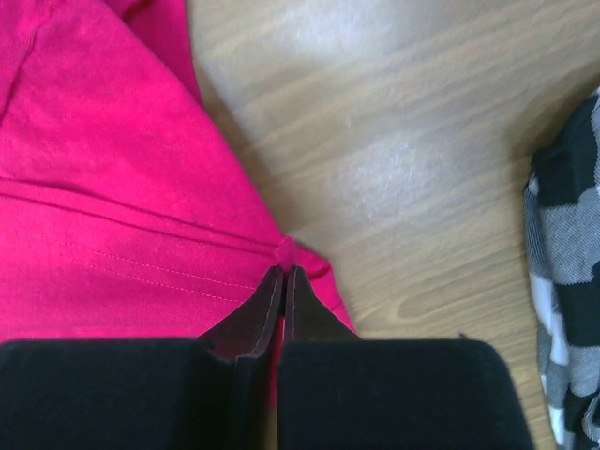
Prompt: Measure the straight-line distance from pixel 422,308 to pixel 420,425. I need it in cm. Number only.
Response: 18.6

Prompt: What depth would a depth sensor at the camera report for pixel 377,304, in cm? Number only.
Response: 20.2

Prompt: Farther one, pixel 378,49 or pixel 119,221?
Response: pixel 119,221

